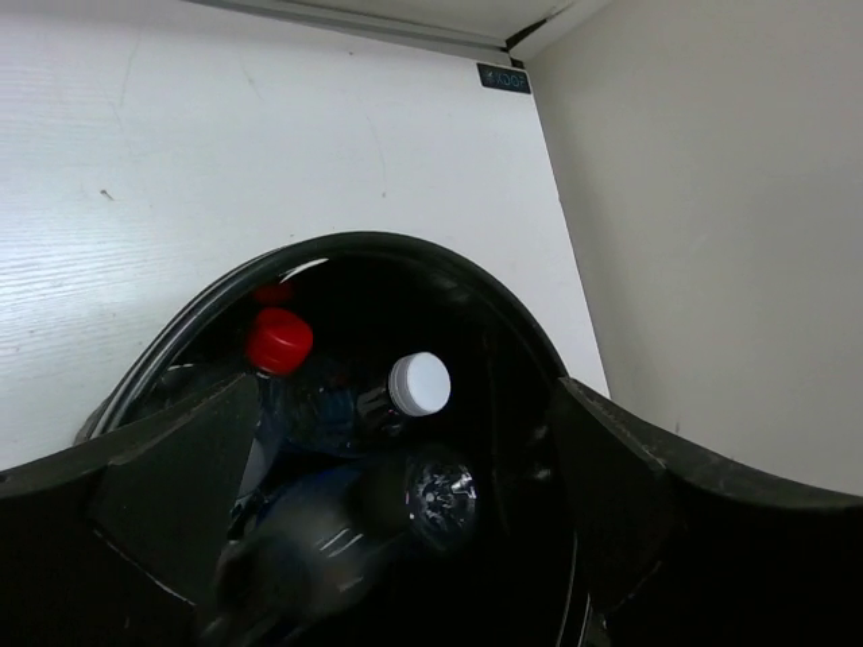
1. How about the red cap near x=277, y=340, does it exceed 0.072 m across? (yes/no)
no
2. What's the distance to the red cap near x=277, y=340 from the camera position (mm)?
255 mm
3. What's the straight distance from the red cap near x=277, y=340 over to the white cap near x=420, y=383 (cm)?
7.3 cm
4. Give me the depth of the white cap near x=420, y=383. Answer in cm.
26.5 cm
